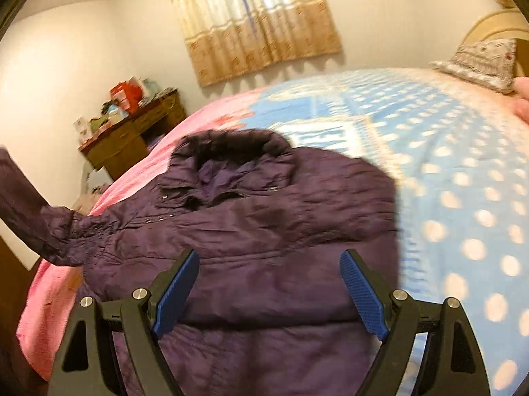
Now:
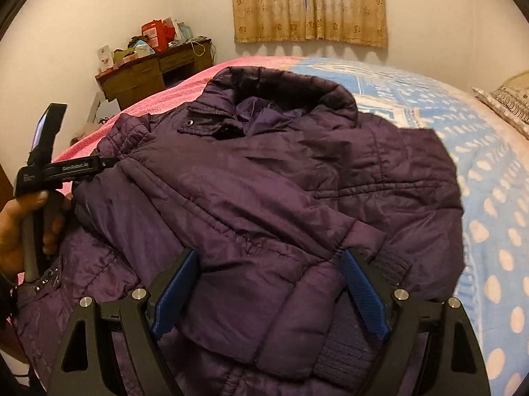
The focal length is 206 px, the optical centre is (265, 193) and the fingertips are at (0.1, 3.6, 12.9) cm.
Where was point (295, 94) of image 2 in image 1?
[243, 149]
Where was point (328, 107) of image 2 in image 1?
[270, 155]
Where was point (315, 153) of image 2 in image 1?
[257, 223]
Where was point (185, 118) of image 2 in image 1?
[159, 194]
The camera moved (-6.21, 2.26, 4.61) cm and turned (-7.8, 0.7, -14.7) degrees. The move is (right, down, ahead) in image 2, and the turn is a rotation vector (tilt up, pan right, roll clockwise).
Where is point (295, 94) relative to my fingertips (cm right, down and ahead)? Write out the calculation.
Same point in image 1: (243, 149)
Lens distortion: too large to triangulate
Depth by eye ≈ 29.3 cm
Right of the camera ≈ 4.8 cm
Down from the camera ≈ -15.5 cm
From the fingertips = (right, down, depth) − fingertips = (4.8, -15.5, 29.3) − (0.1, 3.6, 12.9) = (4.7, -19.1, 16.4) cm
Between the fingers? no
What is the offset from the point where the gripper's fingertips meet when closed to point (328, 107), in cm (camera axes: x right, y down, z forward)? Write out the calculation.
Same point in image 1: (270, 155)
Lens distortion: too large to triangulate
Depth by eye ≈ 26.2 cm
Right of the camera ≈ 8.9 cm
Down from the camera ≈ -12.1 cm
From the fingertips = (right, down, depth) − fingertips = (8.9, -12.1, 26.2) − (0.1, 3.6, 12.9) = (8.8, -15.7, 13.3) cm
Between the fingers? no
